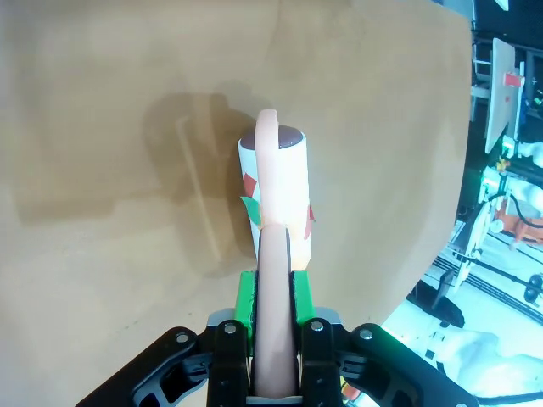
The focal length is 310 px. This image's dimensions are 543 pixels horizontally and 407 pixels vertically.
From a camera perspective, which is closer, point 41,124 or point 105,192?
point 41,124

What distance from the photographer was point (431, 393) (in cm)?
7.1

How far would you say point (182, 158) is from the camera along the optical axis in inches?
7.06

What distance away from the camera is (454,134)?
540 millimetres

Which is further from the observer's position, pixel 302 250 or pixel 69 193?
pixel 302 250

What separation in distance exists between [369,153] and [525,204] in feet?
5.220

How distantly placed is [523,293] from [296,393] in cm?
400.0

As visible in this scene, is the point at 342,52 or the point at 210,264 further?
the point at 342,52

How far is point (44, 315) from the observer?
0.143 metres

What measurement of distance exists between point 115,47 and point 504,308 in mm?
4013

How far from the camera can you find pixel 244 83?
19.1cm

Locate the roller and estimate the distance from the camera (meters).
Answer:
(277,181), 0.160 meters

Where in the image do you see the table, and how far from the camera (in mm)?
(101, 102), 136 mm

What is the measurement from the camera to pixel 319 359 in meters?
0.089

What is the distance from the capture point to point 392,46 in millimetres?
296

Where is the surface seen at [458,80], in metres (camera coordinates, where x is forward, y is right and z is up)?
(0.490, 0.371, 0.253)

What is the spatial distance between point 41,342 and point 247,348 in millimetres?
148

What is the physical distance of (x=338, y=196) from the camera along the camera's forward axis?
11.92 inches

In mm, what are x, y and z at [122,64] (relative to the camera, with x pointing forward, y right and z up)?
(136, -78, 75)
